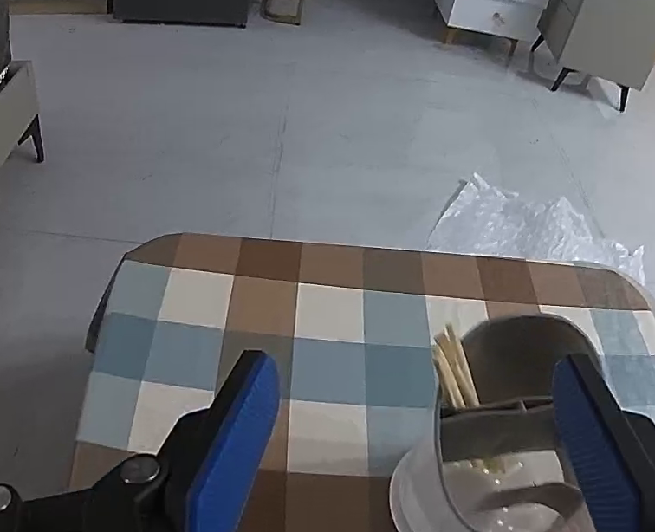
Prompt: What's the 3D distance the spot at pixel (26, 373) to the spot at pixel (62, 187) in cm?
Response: 45.2

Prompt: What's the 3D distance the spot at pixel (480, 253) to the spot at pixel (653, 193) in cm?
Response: 72.1

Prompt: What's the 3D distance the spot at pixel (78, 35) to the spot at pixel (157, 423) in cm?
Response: 158.6

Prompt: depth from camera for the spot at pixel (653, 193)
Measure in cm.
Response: 135.7

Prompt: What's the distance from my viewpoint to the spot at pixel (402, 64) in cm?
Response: 164.3

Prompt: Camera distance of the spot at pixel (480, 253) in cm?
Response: 107.7

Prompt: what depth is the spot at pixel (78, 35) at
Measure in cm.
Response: 152.4

